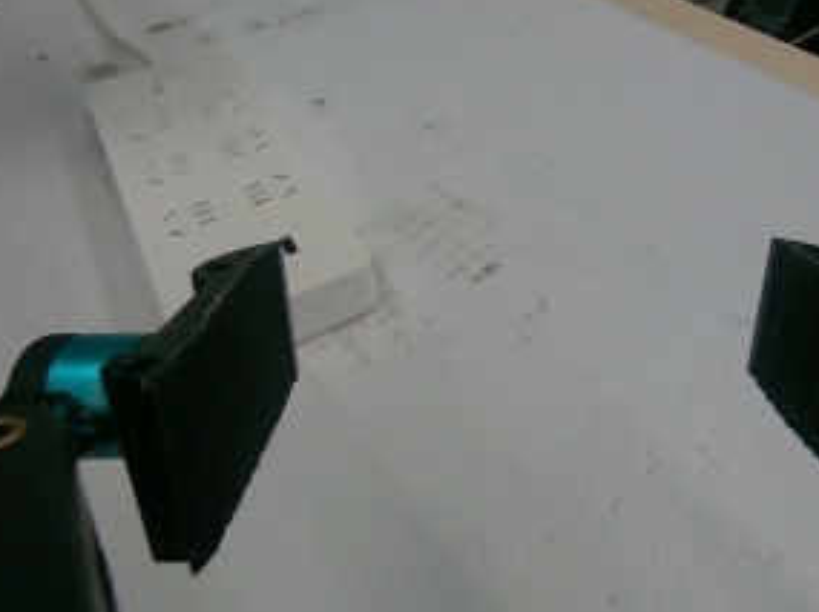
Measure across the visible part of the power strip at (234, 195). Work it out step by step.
True span: about 8.7 cm
Edges: (132, 242), (308, 163)
Span in the image = sqrt((308 - 132)^2 + (242 - 163)^2) = 193 px
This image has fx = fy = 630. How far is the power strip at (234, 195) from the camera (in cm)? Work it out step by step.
Distance = focal length * true span / span in the image = 630 * 8.7 / 193 = 28.4 cm
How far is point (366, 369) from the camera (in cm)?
26.6
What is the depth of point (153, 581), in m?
0.211
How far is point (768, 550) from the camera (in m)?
0.216
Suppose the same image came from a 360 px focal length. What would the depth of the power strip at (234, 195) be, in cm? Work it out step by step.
Distance = focal length * true span / span in the image = 360 * 8.7 / 193 = 16.2 cm
